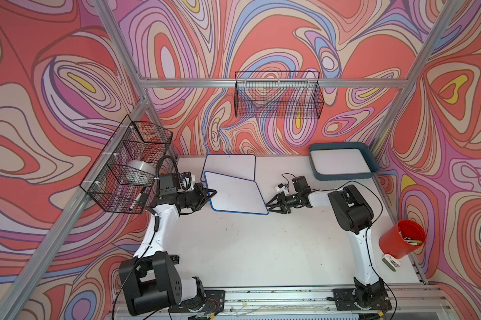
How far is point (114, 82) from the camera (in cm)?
77.3
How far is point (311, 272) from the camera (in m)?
0.82
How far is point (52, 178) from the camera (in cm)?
54.3
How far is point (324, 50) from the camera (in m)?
0.84
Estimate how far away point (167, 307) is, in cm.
42.6
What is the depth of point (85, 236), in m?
0.65
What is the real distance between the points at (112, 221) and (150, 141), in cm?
41.6
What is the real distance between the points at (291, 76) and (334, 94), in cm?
23.1
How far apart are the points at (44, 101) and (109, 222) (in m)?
0.43
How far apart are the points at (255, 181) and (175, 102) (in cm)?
55.9
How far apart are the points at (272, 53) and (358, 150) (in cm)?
74.0
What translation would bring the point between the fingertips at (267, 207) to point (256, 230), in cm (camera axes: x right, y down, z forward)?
-4.8, 9.9, -4.3
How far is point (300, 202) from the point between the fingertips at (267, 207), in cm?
17.9
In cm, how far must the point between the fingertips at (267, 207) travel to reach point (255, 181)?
18.3
